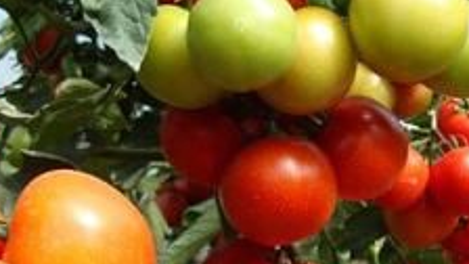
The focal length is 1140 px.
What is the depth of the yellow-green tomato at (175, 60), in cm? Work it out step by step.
Endpoints: (159, 5), (202, 108)
True size ≈ 6.7 cm
Size in pixels = sqrt((202 - 159)^2 + (108 - 5)^2) = 112 px
Distance from the camera = focal length * true size / size in pixels = 1140 * 6.7 / 112 = 68.2 cm
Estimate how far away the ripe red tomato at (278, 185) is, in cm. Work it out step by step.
Endpoints: (219, 194), (338, 194)
True size ≈ 7.7 cm
Size in pixels = 338 - 219 = 119 px
Distance from the camera = focal length * true size / size in pixels = 1140 * 7.7 / 119 = 73.8 cm
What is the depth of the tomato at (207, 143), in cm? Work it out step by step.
Endpoints: (160, 140), (244, 140)
True size ≈ 5.7 cm
Size in pixels = 244 - 160 = 84 px
Distance from the camera = focal length * true size / size in pixels = 1140 * 5.7 / 84 = 77.4 cm
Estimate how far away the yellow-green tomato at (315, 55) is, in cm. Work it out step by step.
Endpoints: (336, 13), (290, 115)
True size ≈ 6.6 cm
Size in pixels = sqrt((336 - 290)^2 + (115 - 13)^2) = 112 px
Distance from the camera = focal length * true size / size in pixels = 1140 * 6.6 / 112 = 67.2 cm
